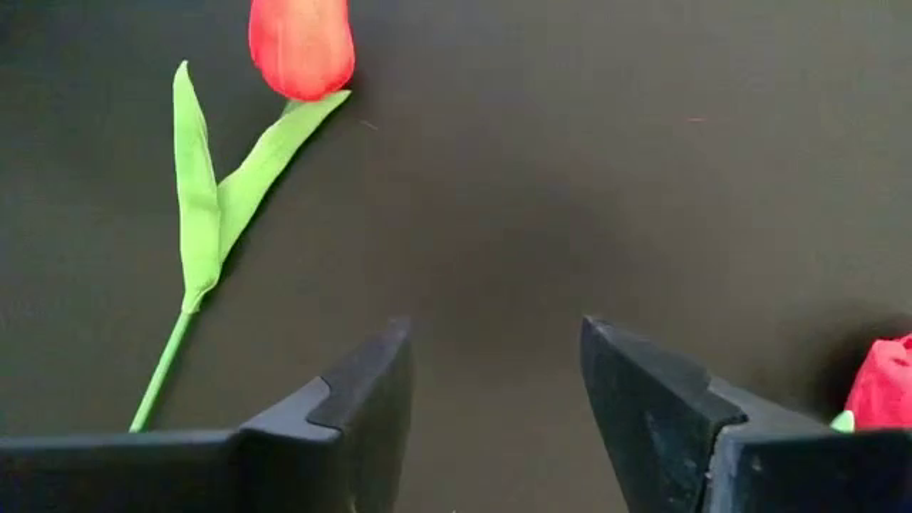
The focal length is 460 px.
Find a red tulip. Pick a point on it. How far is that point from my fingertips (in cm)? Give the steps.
Where the fingertips would meet: pixel (510, 336), depth ≈ 10.9 cm
Red tulip: pixel (302, 47), depth ≈ 15.9 cm
Forward = object depth − fingertip depth = 15.9 − 10.9 = 5.0 cm
Right of the fingertips ≈ -6.7 cm
Down from the fingertips ≈ -9.1 cm
Straight-line distance = √(forward² + right² + down²) = √(5.0² + (-6.7)² + (-9.1)²) = 12.4 cm
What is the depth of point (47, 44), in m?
0.21
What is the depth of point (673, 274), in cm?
17.7
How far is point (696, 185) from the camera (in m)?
0.17
